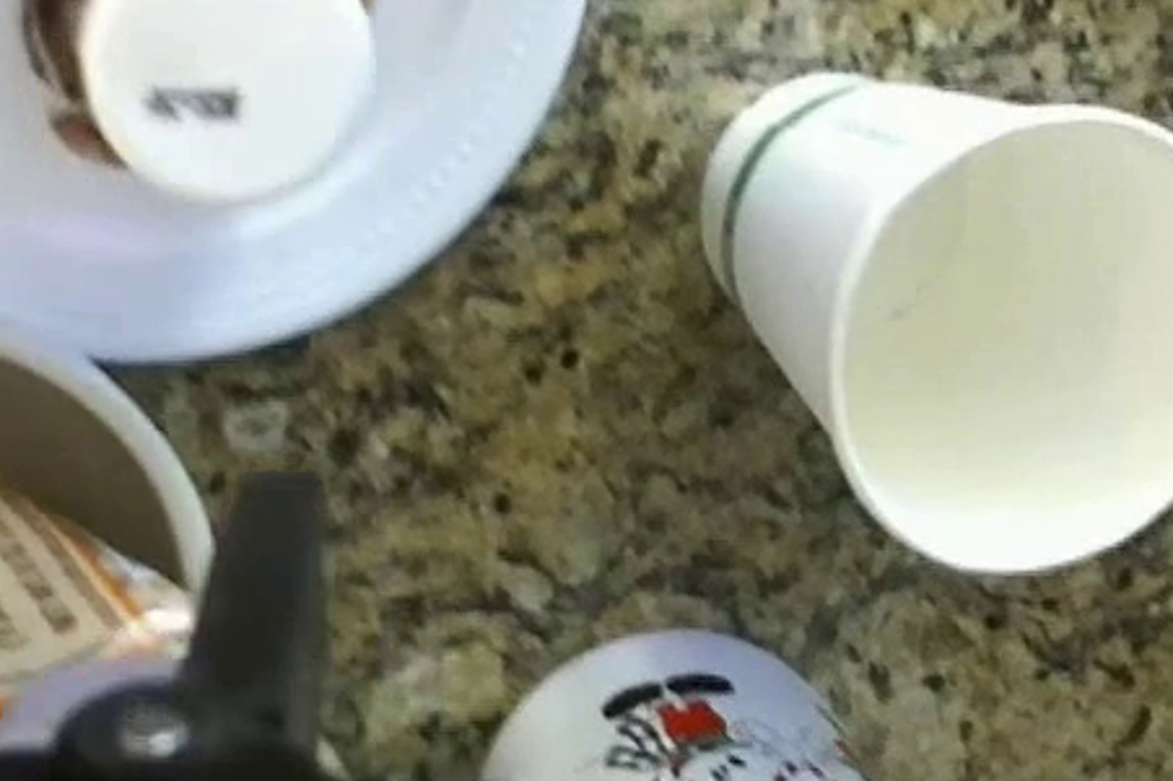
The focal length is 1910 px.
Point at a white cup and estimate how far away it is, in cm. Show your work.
Pixel: (984, 252)
Endpoints: (941, 562), (1002, 102)
Apparent span = √((1002 − 941)² + (562 − 102)²) = 464 px
Physical span ≈ 8.3 cm
Depth = focal length × physical span ÷ apparent span = 1910 × 8.3 ÷ 464 = 34.2 cm
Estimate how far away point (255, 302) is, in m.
0.413
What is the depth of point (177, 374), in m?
0.424
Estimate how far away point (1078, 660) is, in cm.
50.5
